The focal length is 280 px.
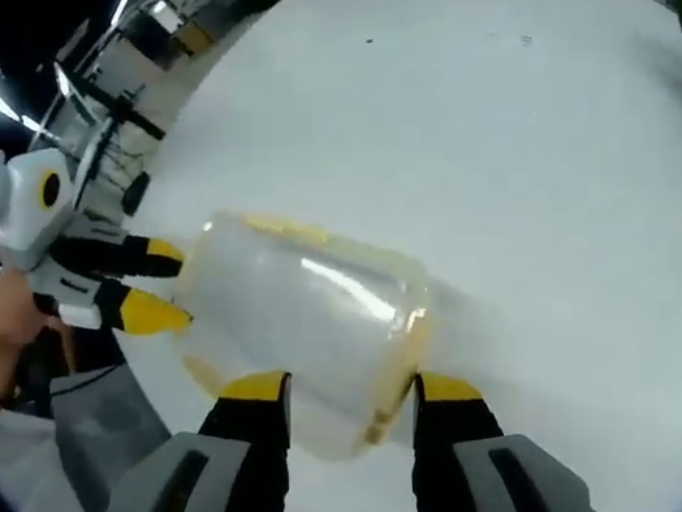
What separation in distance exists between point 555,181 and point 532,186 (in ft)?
0.07

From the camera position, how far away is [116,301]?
133 millimetres

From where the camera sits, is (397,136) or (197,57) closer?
(397,136)

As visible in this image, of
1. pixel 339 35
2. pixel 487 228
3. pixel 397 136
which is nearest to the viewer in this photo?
pixel 487 228

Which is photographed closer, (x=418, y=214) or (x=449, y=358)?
(x=449, y=358)

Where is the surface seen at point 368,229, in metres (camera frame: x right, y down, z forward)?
(0.022, -0.020, 0.216)

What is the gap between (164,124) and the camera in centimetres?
241.7

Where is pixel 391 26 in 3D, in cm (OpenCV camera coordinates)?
(7.2, -33.6, 29.7)

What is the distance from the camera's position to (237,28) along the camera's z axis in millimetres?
2914

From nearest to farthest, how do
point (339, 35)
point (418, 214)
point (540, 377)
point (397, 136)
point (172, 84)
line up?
point (540, 377), point (418, 214), point (397, 136), point (339, 35), point (172, 84)

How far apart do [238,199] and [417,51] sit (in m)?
0.28

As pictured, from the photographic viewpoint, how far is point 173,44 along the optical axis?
302.1cm

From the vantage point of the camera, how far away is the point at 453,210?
0.624 feet

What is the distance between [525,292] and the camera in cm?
15.3

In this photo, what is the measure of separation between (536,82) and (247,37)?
2.372 ft

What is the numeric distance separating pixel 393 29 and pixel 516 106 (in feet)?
0.76

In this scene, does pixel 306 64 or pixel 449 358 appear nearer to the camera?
pixel 449 358

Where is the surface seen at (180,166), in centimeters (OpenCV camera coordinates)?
(-28.8, -15.6, 41.2)

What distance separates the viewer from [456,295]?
0.17 metres

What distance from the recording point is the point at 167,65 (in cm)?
332.5

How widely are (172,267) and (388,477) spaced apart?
0.782 feet

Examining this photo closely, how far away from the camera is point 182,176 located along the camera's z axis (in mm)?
391

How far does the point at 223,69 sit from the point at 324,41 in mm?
320
